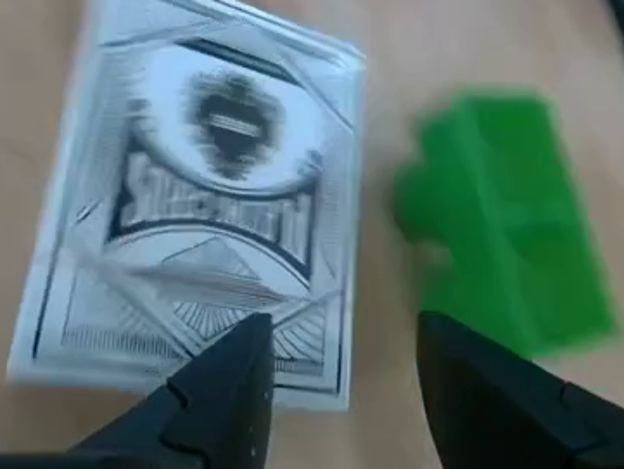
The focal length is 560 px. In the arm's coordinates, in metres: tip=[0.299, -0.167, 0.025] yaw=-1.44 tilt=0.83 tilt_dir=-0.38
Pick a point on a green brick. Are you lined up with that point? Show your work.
Green brick: pixel (509, 241)
Where the gripper would land if lowered vertically: (277, 349)
Gap right in the picture: about 0.039 m
Gap up in the picture: about 0.022 m
Picture right, in the arm's axes = (cos(yaw), sin(yaw)) = (cos(-1.44), sin(-1.44)) = (0.130, -0.991)
Picture up, in the arm's axes = (-sin(yaw), cos(yaw)) = (0.991, 0.130)
Move = gap right * picture right + gap up * picture up = 0.039 * (0.130, -0.991) + 0.022 * (0.991, 0.130) = (0.027, -0.036) m
Goal = tip + move = (0.299, -0.167) + (0.027, -0.036) = (0.326, -0.203) m
Distance to move = sqrt(0.027^2 + (-0.036)^2) = 0.045 m
Lined up (within 0.02 m)? 0.045 >= 0.02, so no
